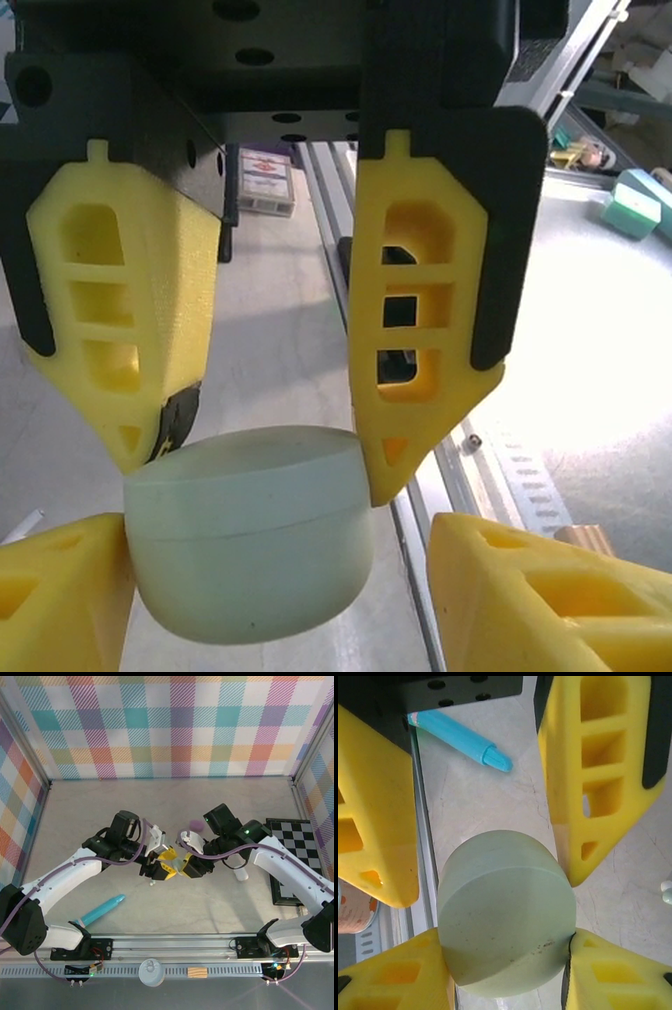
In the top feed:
the closed mint-green charging case near (251, 547) measured width: 0.038 metres.
